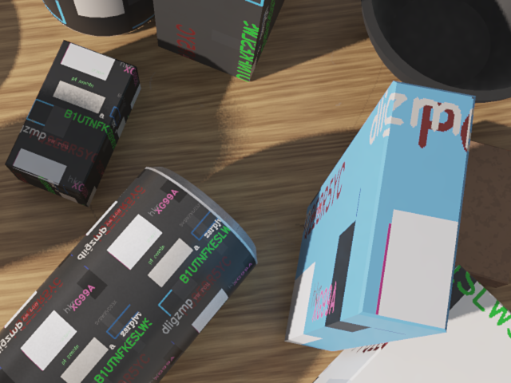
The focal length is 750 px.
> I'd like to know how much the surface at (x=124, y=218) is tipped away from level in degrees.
About 38°
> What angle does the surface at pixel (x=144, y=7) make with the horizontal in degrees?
About 90°
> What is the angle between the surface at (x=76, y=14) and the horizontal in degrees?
About 90°
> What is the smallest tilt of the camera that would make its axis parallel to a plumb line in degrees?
About 14°
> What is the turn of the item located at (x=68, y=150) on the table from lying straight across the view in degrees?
About 69°
